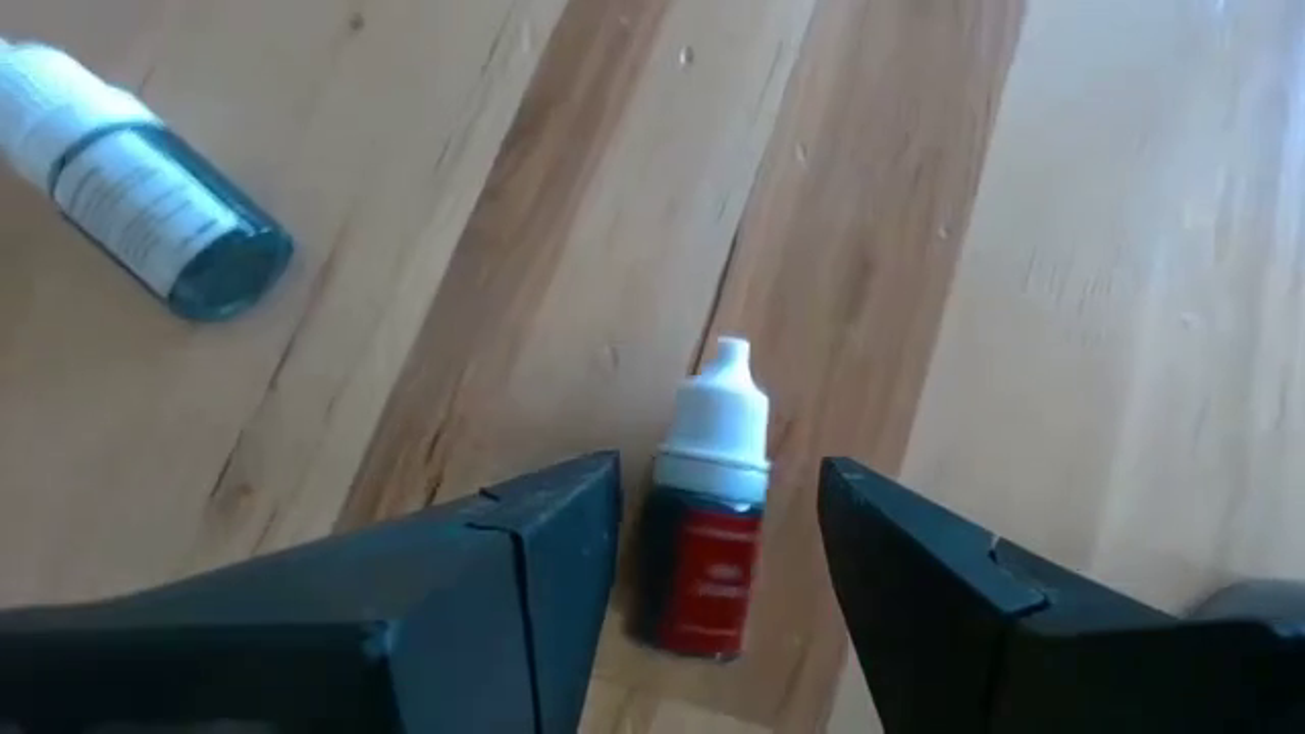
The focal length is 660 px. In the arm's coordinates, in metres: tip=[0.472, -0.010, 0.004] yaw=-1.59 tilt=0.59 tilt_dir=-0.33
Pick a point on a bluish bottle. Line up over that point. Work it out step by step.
Bluish bottle: at (141, 174)
Going straight down, the gripper lands at: (729, 477)
Gap right in the picture ≈ -0.083 m
Gap up in the picture ≈ 0.037 m
Picture right, in the arm's axes = (cos(yaw), sin(yaw)) = (cos(-1.59), sin(-1.59)) = (-0.019, -1.000)
Picture up, in the arm's axes = (-sin(yaw), cos(yaw)) = (1.000, -0.019)
Move = gap right · picture right + gap up · picture up = -0.083 · (-0.019, -1.000) + 0.037 · (1.000, -0.019) = (0.039, 0.082) m
Target = tip + move = (0.472, -0.010) + (0.039, 0.082) = (0.511, 0.072) m
Distance to move = √(0.039² + 0.082²) = 0.091 m
Lined up before the move (within 0.02 m)? 0.091 ≥ 0.02, so no
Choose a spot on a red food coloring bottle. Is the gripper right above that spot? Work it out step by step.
Red food coloring bottle: at (710, 535)
Going straight down, the gripper lands at: (729, 477)
Gap right in the picture ≈ -0.006 m
Gap up in the picture ≈ -0.008 m
Picture right, in the arm's axes = (cos(yaw), sin(yaw)) = (cos(-1.59), sin(-1.59)) = (-0.019, -1.000)
Picture up, in the arm's axes = (-sin(yaw), cos(yaw)) = (1.000, -0.019)
Move = gap right · picture right + gap up · picture up = -0.006 · (-0.019, -1.000) + (-0.008) · (1.000, -0.019) = (-0.008, 0.006) m
Target = tip + move = (0.472, -0.010) + (-0.008, 0.006) = (0.464, -0.004) m
Distance to move = √((-0.008)² + 0.006²) = 0.010 m
Lined up (within 0.02 m)? 0.010 < 0.02, so yes
